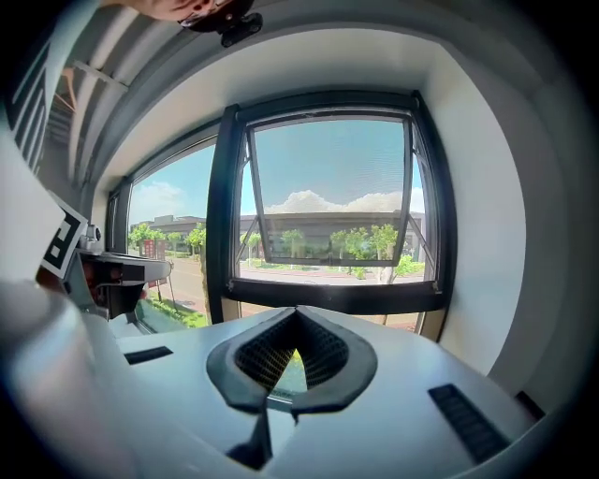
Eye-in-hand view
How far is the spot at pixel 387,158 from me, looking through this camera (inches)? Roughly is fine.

22

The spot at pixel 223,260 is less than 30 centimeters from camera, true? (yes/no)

no

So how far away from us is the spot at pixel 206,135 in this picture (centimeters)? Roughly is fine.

65

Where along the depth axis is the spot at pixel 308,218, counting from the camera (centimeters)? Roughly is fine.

74

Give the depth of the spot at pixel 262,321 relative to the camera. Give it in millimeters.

85

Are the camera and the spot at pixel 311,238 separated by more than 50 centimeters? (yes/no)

yes

